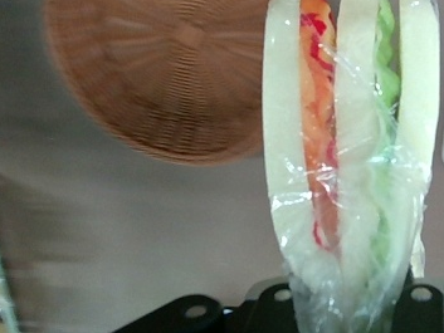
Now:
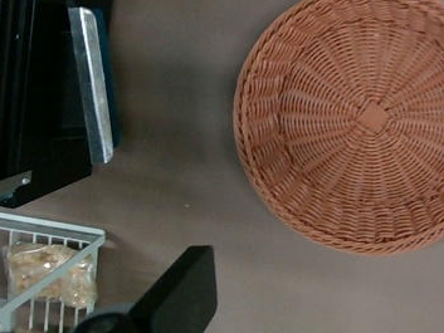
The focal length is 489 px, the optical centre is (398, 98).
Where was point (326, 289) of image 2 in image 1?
[193, 200]
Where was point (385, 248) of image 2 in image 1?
[220, 157]
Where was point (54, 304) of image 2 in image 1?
out of view
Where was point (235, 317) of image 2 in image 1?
[122, 232]
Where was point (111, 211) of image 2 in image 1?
out of view
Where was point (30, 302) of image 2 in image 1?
out of view
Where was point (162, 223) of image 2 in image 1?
[33, 156]
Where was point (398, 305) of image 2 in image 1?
[261, 208]
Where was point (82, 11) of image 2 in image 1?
out of view
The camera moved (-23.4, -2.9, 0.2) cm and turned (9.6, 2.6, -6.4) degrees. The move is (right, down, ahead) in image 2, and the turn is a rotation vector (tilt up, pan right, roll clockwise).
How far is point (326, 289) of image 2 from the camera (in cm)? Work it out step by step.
Same point in image 1: (193, 200)
Lens distortion: small
Without the rotation = (193, 200) rotated by (-9.6, -2.6, 6.4) degrees = (140, 265)
Parallax in x = 140 - 326 = -186 px
Pixels from centre = 140 - 398 = -258 px
Depth = (focal length * move right - pixels from centre * move ahead) / parallax = (489 * (-23.4) - (-258) * 0.2) / (-186) = (-11442.6 - (-51.6)) / (-186) = -11391 / (-186) = 61.2 cm
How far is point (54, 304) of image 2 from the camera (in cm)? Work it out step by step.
Same point in image 1: out of view, so can't triangulate
Estimated depth ~ 62.6 cm
